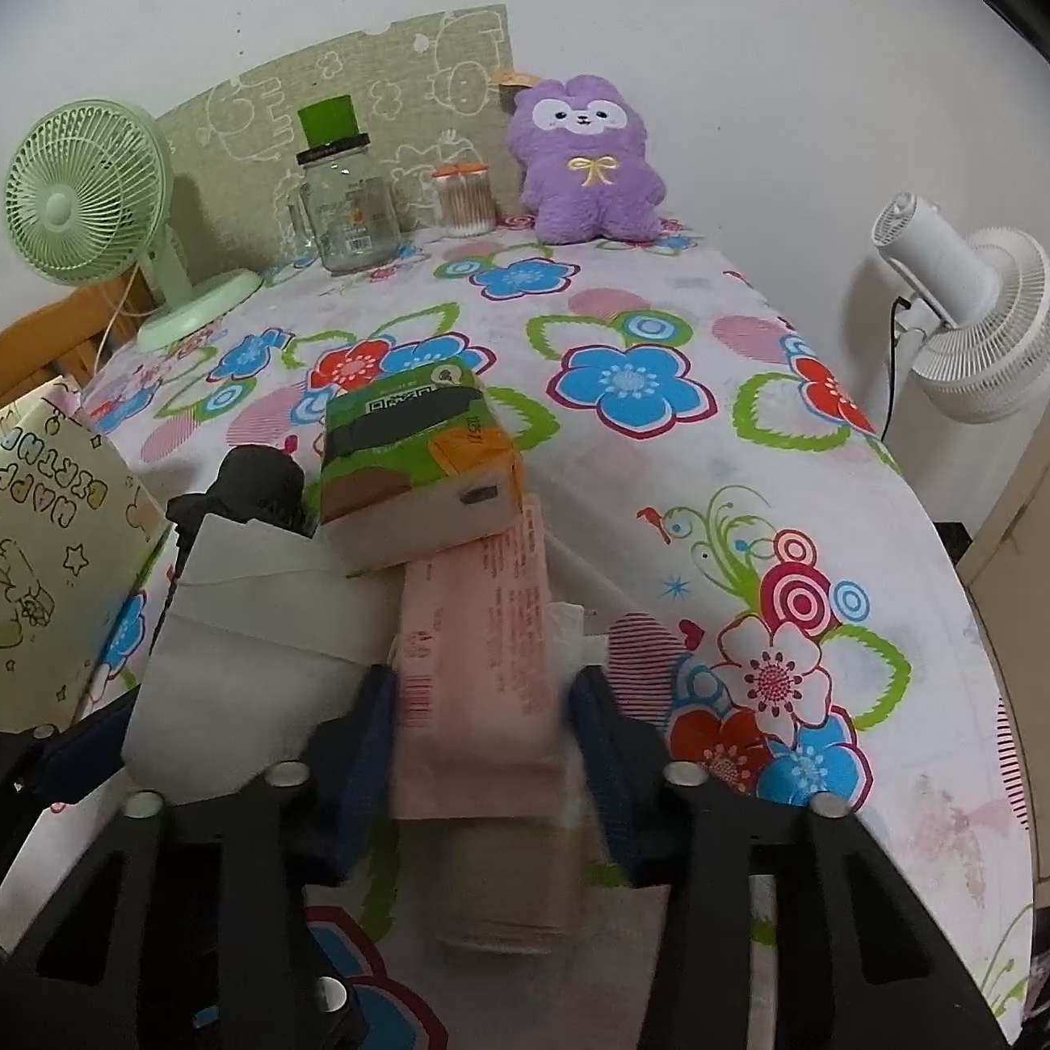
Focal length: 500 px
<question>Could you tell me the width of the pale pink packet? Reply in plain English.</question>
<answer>Something like 37 millimeters.</answer>
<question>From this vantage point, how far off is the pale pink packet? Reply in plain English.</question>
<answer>106 millimeters, roughly.</answer>
